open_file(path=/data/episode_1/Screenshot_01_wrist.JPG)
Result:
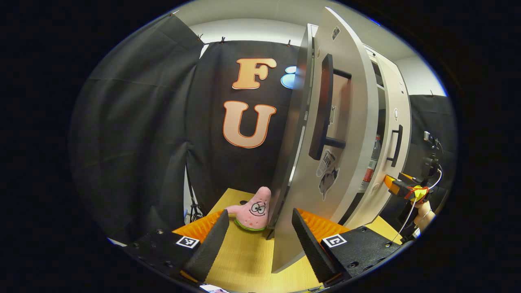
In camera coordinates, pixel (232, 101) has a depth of 30.2 inches.
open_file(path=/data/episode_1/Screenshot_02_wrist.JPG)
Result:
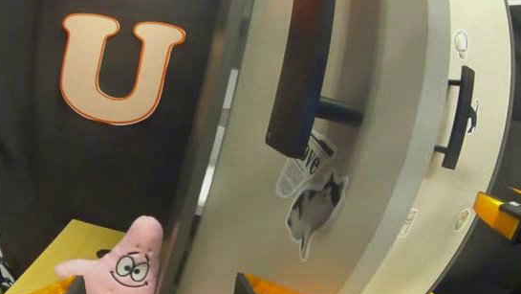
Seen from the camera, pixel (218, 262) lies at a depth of 10.6 inches.
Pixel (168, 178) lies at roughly 30.6 inches from the camera.
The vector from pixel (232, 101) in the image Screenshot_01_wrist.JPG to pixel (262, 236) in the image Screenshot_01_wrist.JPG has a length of 33.3 inches.
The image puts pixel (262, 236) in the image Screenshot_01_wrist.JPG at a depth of 16.9 inches.
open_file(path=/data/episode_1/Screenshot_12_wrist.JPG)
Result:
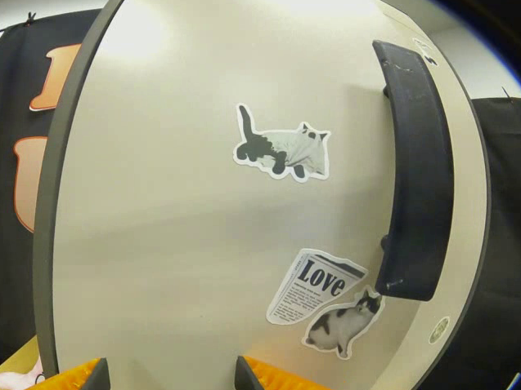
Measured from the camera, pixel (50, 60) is 21.1 inches away.
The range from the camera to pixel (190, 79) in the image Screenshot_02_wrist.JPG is 28.4 inches.
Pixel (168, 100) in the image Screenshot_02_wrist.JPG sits 28.5 inches from the camera.
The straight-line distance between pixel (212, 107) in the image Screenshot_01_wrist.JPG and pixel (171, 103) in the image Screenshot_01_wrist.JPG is 11.2 inches.
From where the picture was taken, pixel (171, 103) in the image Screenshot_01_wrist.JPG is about 24.2 inches away.
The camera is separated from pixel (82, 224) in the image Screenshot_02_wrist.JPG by 29.4 inches.
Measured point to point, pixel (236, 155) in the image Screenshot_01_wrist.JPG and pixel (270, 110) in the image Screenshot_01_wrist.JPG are 15.0 inches apart.
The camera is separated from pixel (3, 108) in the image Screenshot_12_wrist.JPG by 18.9 inches.
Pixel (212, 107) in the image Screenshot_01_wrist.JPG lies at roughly 31.4 inches from the camera.
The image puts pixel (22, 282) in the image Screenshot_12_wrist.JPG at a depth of 18.4 inches.
